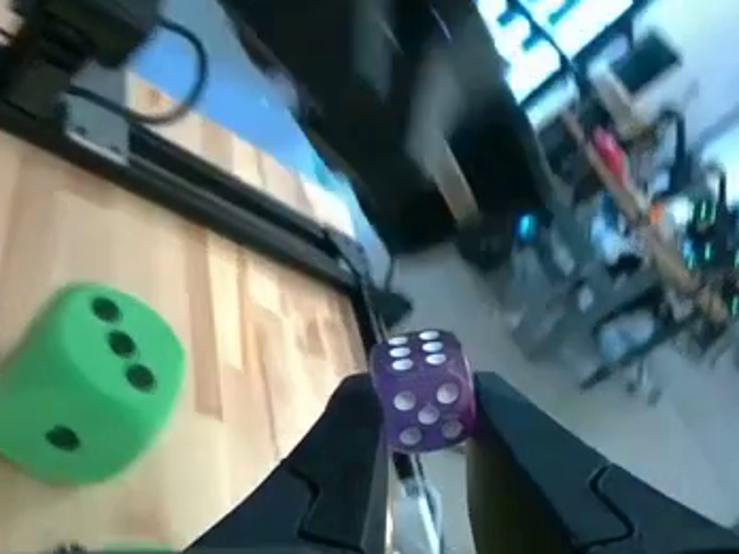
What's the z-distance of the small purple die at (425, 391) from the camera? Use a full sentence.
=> The distance between the camera and the small purple die at (425, 391) comes out to 0.3 feet.
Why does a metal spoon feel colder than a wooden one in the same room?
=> Metal conducts heat away from your hand faster than wood does.
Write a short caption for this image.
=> A purple die held between two gripper fingers above a wooden tabletop.
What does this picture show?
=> A dark gripper holds a purple die with white pips, with a green die on a wooden surface to the left and a blurry room behind.
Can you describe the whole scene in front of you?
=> My dark gripper fingers are holding a purple die with white pips, and a green die with black pips rests on a light wooden surface to the left. Black bars and equipment run along the edge of the surface. The background is a tilted, blurry room with a bright window and assorted clutter.
